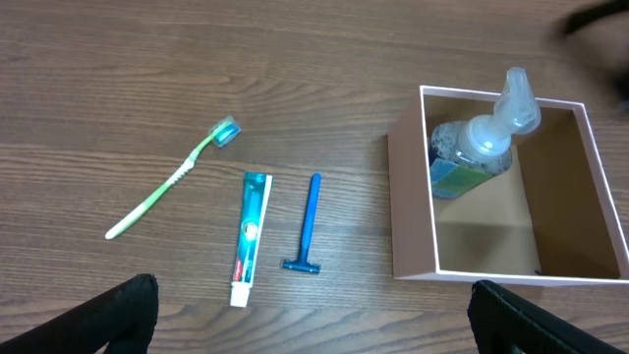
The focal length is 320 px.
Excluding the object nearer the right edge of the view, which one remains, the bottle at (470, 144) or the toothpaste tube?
the toothpaste tube
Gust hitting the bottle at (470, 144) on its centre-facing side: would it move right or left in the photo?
right
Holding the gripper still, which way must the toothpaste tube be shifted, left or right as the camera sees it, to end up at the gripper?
right
